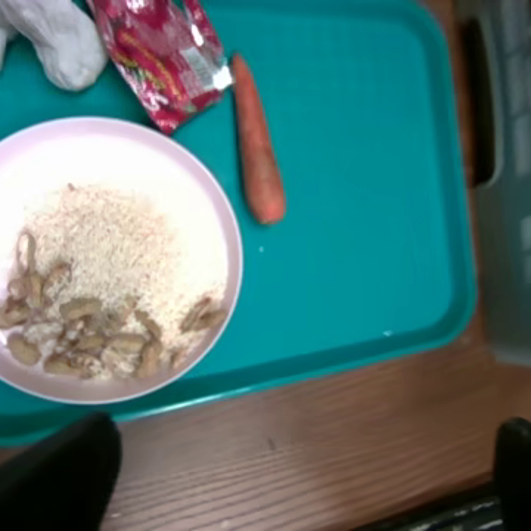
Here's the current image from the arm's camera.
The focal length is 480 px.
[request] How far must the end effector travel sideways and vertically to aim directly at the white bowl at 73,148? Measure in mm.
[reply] Needs 154 mm left and 4 mm up to point at the white bowl at 73,148.
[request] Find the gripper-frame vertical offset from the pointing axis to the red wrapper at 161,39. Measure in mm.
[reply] The up/down move of the end effector in its own frame that lines it up with the red wrapper at 161,39 is 69 mm up.
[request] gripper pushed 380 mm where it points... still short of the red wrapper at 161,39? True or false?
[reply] false
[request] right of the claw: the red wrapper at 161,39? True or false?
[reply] false
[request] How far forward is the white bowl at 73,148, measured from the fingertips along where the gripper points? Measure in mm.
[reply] It's 244 mm.
